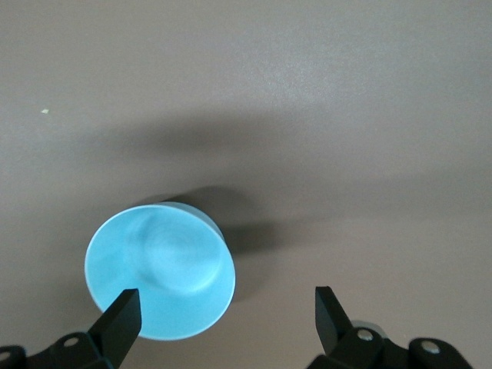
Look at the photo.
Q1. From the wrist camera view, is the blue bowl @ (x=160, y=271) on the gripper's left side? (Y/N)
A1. Y.

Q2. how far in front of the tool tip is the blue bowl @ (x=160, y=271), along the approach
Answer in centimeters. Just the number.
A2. 11.8

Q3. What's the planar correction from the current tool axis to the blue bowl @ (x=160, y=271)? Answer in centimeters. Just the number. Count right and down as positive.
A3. (-7.2, 3.6)

